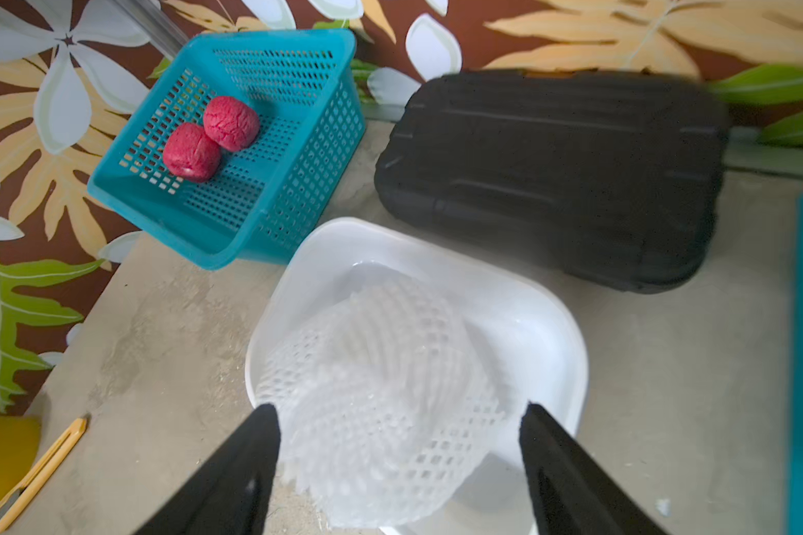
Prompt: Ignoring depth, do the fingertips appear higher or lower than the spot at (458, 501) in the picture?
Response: higher

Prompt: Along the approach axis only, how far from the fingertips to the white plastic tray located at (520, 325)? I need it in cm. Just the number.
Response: 14.8

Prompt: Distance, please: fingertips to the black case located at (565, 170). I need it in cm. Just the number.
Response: 21.1

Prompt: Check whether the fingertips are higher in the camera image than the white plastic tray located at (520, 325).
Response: no

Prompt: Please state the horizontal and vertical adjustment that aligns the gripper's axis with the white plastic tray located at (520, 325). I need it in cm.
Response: 9.5 right, 9.7 down

